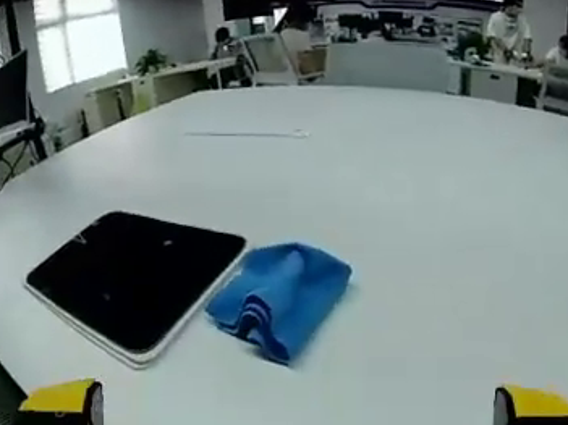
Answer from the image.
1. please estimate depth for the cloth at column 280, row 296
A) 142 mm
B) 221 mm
B
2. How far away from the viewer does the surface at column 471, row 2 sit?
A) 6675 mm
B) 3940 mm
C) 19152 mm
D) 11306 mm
B
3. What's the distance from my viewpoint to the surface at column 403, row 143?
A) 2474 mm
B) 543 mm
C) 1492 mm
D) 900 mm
B
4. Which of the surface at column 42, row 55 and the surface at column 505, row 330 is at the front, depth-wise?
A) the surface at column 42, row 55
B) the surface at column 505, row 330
B
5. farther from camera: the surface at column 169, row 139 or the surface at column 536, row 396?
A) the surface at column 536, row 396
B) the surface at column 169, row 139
B
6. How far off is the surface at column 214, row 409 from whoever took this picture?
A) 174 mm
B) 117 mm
A
